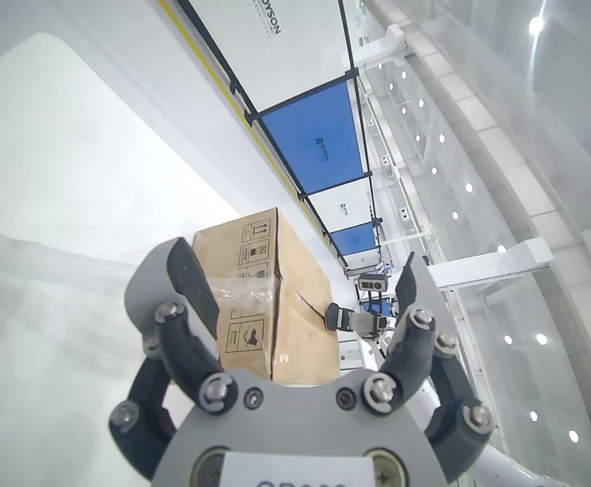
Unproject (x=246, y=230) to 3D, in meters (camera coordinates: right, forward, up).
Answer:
(-0.082, 0.341, 0.020)

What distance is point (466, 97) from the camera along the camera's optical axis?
467.5 cm

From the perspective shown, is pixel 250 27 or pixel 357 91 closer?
pixel 250 27

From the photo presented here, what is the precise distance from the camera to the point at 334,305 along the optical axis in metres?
0.485

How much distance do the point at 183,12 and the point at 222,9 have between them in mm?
381

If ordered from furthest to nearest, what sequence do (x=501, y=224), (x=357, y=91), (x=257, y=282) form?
(x=501, y=224) → (x=357, y=91) → (x=257, y=282)

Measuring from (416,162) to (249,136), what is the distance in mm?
5934

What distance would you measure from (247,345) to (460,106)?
6571mm

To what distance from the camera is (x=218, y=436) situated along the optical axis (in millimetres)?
51

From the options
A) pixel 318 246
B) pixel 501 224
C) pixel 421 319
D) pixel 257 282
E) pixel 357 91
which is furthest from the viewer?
pixel 501 224

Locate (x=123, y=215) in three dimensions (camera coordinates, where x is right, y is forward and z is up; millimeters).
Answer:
(-233, 282, 38)

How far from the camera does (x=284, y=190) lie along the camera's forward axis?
2.821 metres

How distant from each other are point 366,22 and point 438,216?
17.658 feet

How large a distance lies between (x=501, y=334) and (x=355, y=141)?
18.539 feet

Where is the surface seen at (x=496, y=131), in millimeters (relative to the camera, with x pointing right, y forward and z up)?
(4183, 4394, 2394)

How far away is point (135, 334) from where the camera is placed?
0.858 ft

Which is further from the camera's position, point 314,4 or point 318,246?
point 318,246

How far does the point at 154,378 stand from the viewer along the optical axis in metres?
0.074

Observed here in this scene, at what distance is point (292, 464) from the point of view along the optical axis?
0.045m

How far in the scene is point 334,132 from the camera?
2449 mm

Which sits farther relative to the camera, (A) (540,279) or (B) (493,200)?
(B) (493,200)

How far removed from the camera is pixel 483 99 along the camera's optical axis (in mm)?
4450

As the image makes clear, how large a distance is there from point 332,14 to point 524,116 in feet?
14.790
